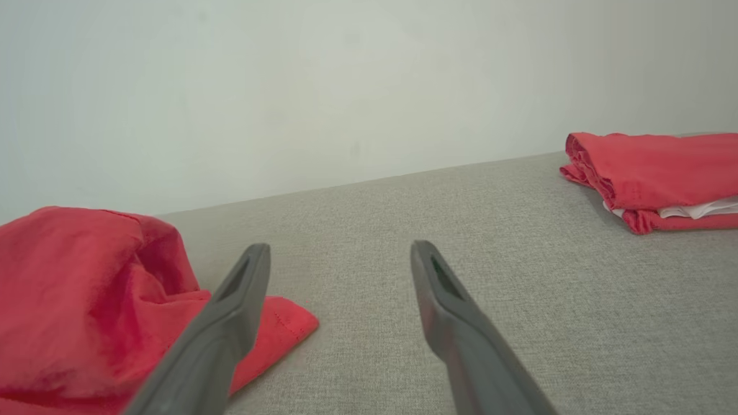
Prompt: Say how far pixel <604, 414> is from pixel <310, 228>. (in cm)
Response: Roughly 27.1 cm

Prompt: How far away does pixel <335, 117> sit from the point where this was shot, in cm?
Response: Roughly 59.3 cm

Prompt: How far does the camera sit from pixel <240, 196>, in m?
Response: Roughly 0.671 m

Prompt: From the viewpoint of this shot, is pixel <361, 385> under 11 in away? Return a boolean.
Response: True

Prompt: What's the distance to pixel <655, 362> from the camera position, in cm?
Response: Roughly 16.8 cm

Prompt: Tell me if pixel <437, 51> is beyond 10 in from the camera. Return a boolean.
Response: True

